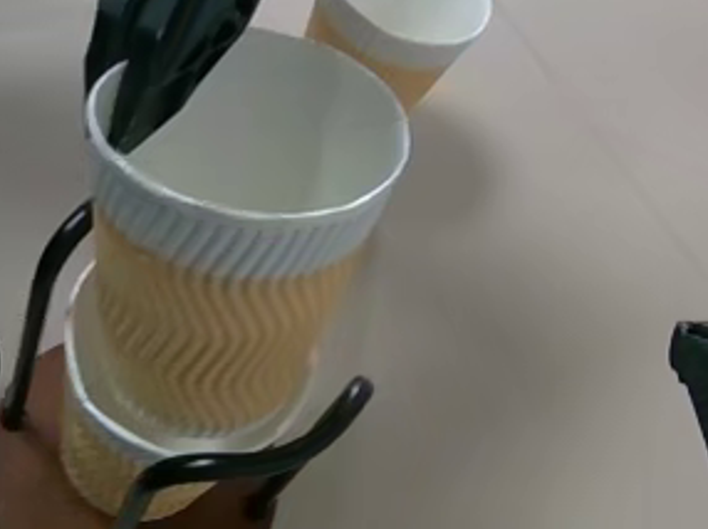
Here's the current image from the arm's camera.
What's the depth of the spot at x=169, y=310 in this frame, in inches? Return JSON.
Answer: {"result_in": 8.8}
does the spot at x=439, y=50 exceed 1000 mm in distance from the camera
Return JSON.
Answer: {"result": false}
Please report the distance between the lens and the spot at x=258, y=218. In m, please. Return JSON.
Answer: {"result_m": 0.197}
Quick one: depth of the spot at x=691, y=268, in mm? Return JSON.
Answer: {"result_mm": 516}
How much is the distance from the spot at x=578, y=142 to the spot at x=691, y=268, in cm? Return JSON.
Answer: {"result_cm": 8.6}
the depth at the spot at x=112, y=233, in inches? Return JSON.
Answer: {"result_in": 8.4}
